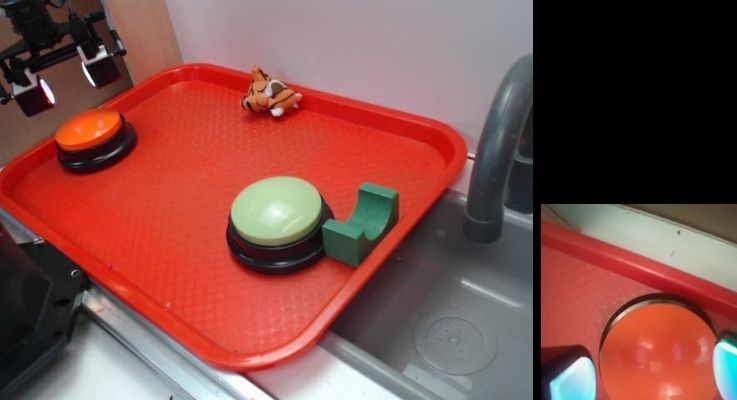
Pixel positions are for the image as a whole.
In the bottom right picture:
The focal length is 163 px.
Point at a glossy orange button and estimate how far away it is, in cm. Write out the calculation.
Position in the image: (656, 366)
Edges: (599, 357), (712, 357)
Apparent span = 712 − 599 = 113 px
Actual span ≈ 6.4 cm
Depth = focal length × actual span ÷ apparent span = 163 × 6.4 ÷ 113 = 9.2 cm
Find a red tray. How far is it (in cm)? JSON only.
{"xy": [550, 299], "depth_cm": 13.5}
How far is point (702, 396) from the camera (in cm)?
8.8
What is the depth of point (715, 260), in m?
0.138
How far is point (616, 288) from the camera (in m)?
0.134
